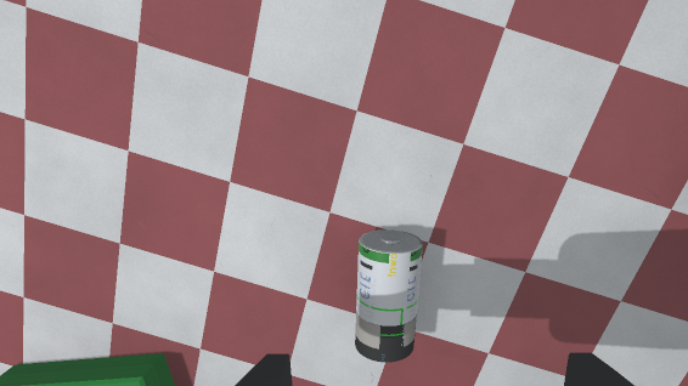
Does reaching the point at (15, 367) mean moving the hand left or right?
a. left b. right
a.
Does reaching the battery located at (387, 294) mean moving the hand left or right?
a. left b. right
a.
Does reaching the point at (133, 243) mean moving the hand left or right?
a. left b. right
a.
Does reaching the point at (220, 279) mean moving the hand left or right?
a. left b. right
a.
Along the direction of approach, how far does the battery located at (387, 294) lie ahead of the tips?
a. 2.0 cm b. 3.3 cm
b.
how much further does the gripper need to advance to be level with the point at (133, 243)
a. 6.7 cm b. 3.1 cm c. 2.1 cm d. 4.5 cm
a.
